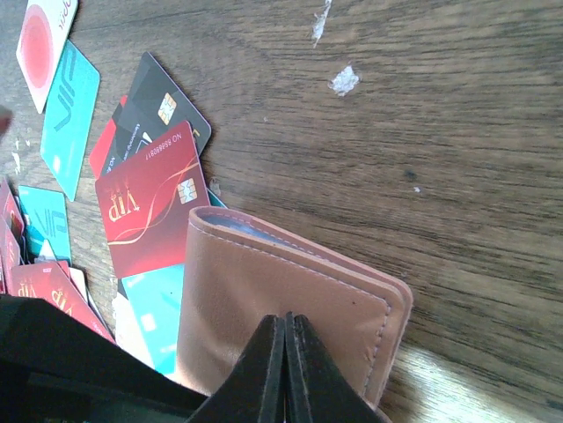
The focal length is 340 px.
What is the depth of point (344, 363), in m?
0.087
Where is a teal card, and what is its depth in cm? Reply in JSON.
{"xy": [71, 100], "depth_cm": 19.5}
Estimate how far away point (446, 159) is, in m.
0.083
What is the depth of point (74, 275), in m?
0.223
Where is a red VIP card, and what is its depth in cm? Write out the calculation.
Pixel: (147, 196)
Opposite edges: (141, 151), (168, 265)
Span in pixels = √((168 − 141)² + (265 − 151)²) = 117 px
True span ≈ 5.3 cm
Distance from the camera = focal length × true span ÷ span in pixels = 340 × 5.3 ÷ 117 = 15.4 cm
